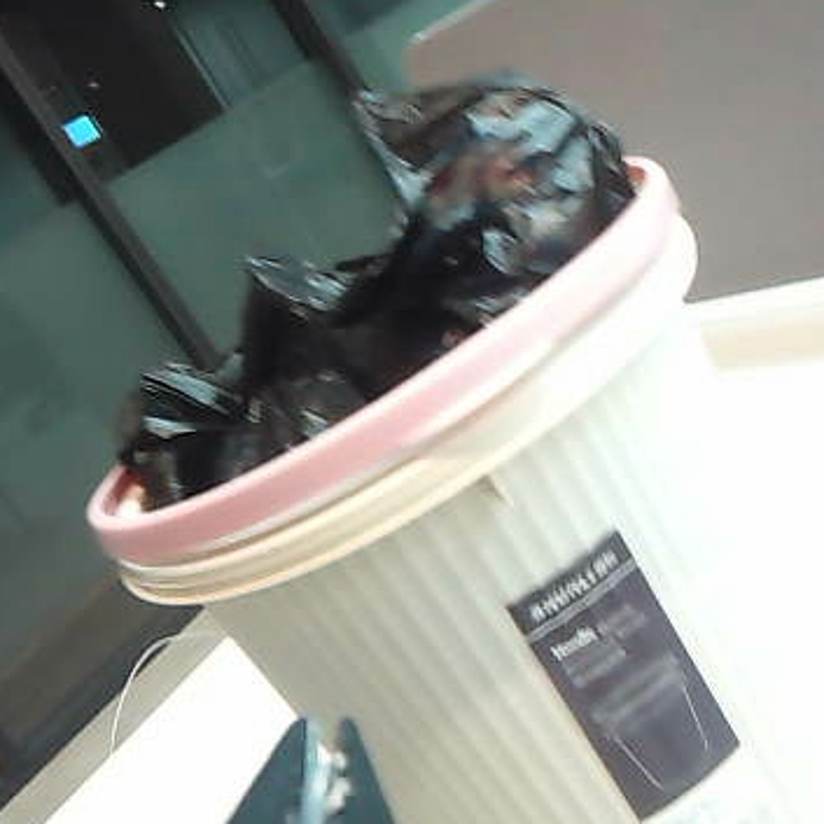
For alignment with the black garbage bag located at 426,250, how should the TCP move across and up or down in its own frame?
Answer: Shift 0.7 centimetres to the right and 8.2 centimetres down.
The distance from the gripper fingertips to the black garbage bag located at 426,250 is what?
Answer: That's about 25.4 centimetres.
